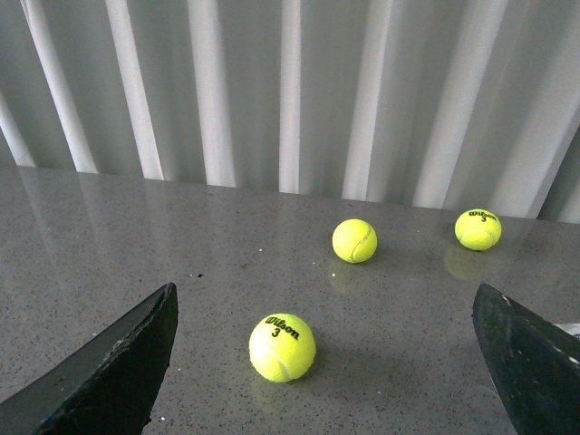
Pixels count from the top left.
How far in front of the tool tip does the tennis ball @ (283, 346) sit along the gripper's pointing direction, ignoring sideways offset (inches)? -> Approx. 6.4 in.
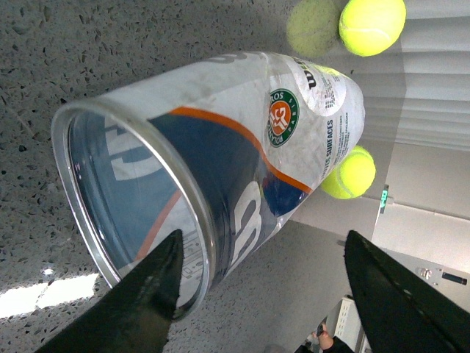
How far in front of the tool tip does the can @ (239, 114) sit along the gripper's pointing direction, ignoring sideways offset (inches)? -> Approx. 1.1 in.
